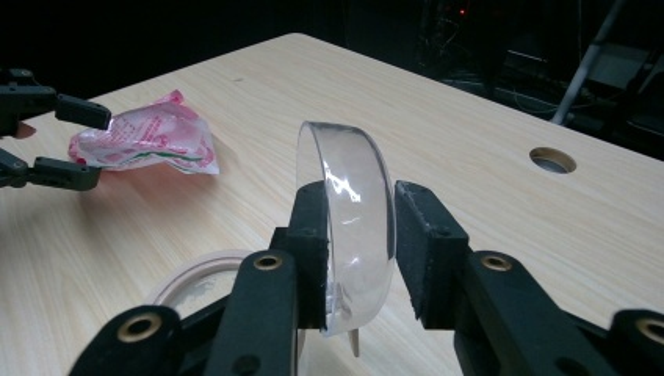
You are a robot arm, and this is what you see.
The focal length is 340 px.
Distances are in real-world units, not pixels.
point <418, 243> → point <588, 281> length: 277 millimeters
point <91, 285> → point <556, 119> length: 1713 millimeters
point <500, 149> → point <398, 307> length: 255 millimeters
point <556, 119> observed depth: 1466 millimeters
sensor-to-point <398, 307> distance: 259 millimeters
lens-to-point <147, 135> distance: 329 millimeters
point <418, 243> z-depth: 82 millimeters
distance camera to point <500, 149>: 409 millimeters
